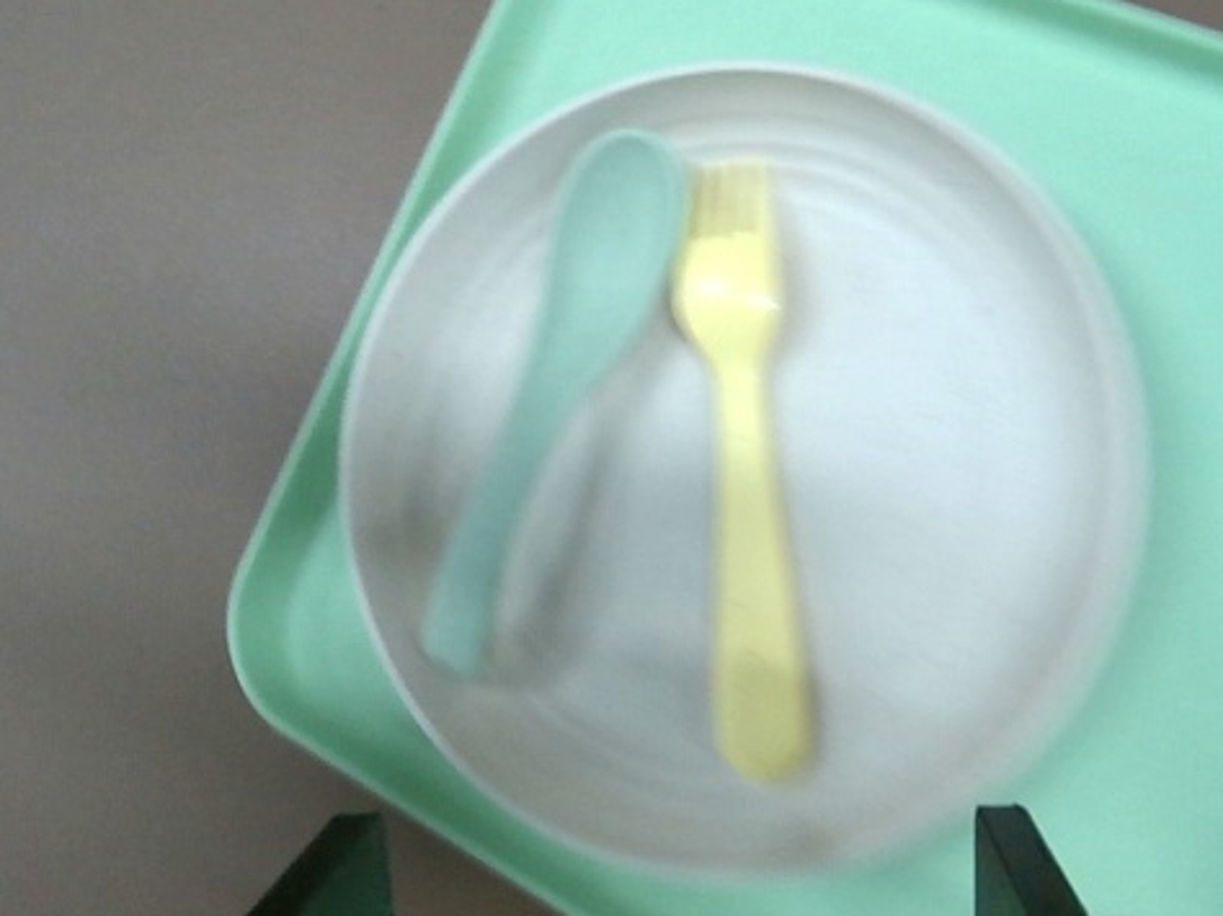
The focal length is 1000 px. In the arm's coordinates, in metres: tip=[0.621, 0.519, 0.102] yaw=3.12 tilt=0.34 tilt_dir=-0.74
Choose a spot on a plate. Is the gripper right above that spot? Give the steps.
Plate: pixel (950, 491)
Spot straight below the gripper: (790, 742)
Error right in the image: about 0.041 m
Error up in the image: about 0.061 m
Image right, in the arm's axes = (cos(yaw), sin(yaw)) = (cos(3.12), sin(3.12)) = (-1.000, 0.022)
Image up, in the arm's axes = (-sin(yaw), cos(yaw)) = (-0.022, -1.000)
Move = error right * image right + error up * image up = 0.041 * (-1.000, 0.022) + 0.061 * (-0.022, -1.000) = (-0.042, -0.060) m
Target = tip + move = (0.621, 0.519) + (-0.042, -0.060) = (0.579, 0.459) m
Length of the move = sqrt((-0.042)^2 + (-0.060)^2) = 0.073 m
Lined up (within 0.02 m)? 0.073 >= 0.02, so no
